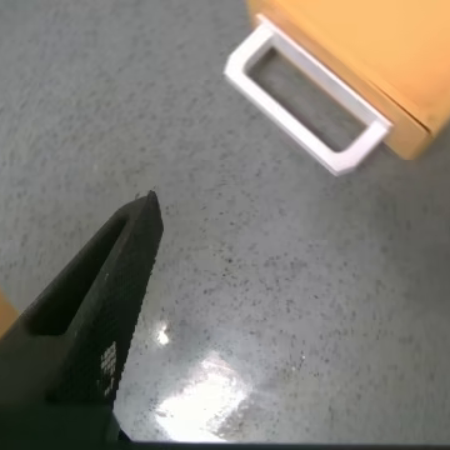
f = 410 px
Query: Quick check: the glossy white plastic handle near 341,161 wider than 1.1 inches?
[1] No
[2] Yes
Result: 2
